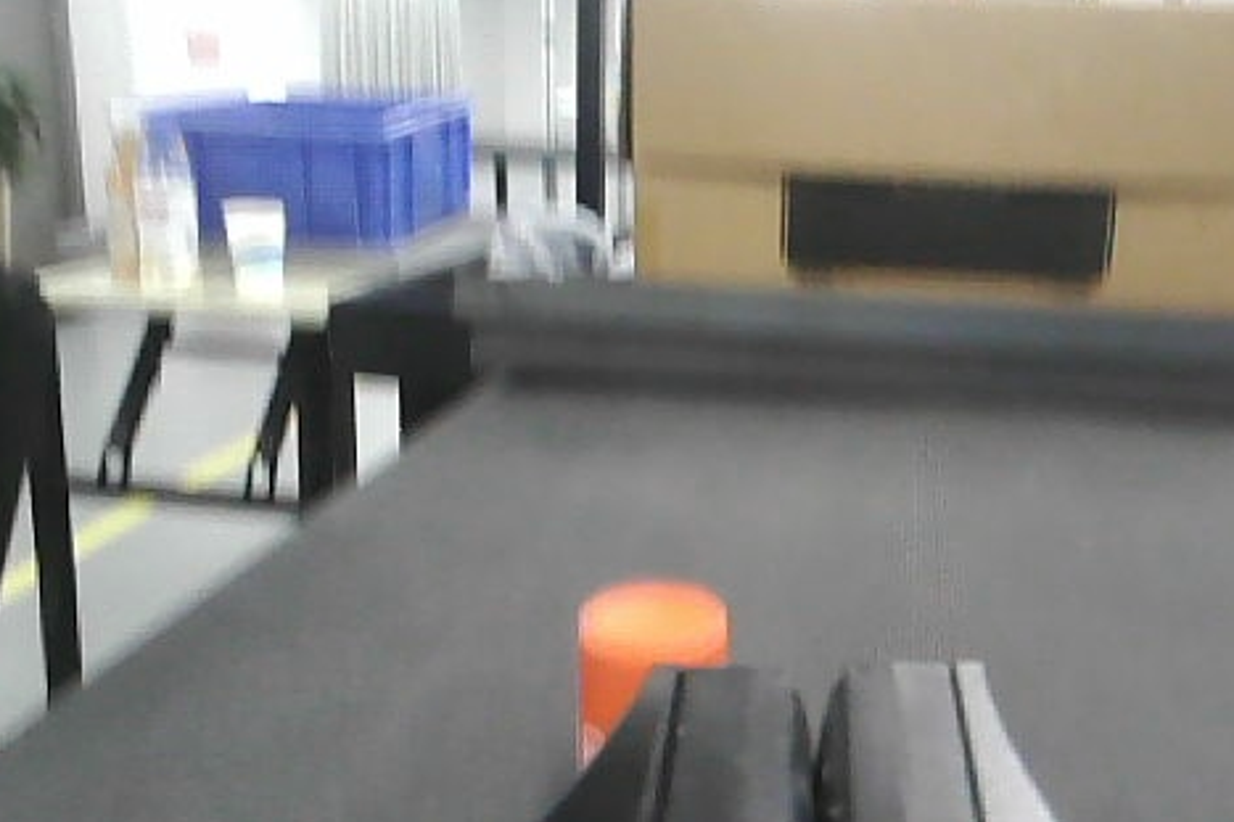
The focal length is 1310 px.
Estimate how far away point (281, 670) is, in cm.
52.3
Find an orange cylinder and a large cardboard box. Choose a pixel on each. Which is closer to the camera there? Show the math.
Orange cylinder: pixel (648, 622), depth ≈ 39.1 cm
Large cardboard box: pixel (1134, 112), depth ≈ 91.3 cm
Depths: 39.1 < 91.3
Closer: orange cylinder
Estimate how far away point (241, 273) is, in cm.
145.2
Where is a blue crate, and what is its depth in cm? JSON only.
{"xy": [365, 170], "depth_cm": 152.0}
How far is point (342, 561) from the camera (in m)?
0.634
